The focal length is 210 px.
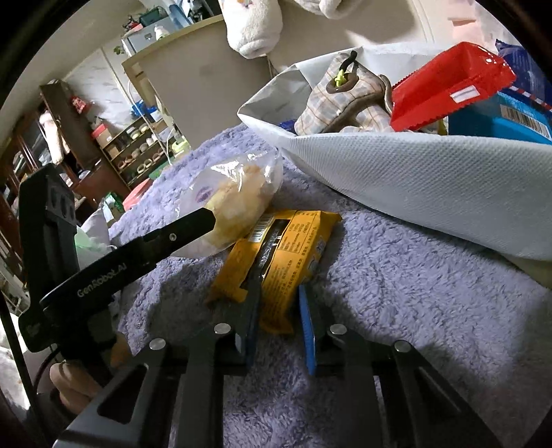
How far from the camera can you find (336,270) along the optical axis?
0.130m

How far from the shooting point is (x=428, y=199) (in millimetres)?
73

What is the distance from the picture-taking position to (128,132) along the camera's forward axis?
5.558 feet

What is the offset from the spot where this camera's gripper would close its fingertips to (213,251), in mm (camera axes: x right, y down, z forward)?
(-55, -23, 34)

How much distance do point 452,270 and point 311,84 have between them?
10.66 inches

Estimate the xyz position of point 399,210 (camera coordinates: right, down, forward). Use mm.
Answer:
(62, -13, 99)

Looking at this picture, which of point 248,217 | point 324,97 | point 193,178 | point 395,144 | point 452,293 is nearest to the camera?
point 395,144

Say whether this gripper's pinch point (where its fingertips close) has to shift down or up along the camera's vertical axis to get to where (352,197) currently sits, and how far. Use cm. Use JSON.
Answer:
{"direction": "up", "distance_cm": 6.1}

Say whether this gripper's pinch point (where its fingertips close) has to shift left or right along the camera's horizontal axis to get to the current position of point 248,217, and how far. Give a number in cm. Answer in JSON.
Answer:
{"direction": "left", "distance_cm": 2.6}

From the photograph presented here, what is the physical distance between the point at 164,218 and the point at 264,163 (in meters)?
0.240

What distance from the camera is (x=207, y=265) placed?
18.7 centimetres

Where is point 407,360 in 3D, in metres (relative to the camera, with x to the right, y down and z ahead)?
(0.045, 0.045, 0.057)

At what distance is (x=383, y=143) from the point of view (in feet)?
0.217

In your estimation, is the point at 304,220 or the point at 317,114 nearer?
the point at 317,114

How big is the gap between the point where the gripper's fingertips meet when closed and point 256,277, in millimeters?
21

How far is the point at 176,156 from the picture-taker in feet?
2.665

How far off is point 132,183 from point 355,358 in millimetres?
2604

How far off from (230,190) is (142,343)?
16.7 cm

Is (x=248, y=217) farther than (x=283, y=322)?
Yes

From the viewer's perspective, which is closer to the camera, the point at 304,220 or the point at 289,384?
the point at 289,384

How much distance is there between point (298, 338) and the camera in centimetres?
11.0

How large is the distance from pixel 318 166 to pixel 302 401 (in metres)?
0.133

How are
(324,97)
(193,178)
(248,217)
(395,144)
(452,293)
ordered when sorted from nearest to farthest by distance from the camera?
(395,144) → (452,293) → (324,97) → (248,217) → (193,178)

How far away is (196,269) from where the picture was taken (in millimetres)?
189

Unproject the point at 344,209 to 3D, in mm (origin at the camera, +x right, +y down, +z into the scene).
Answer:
(49, -20, 161)

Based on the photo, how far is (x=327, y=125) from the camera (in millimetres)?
115

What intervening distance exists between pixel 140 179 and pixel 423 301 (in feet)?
8.560
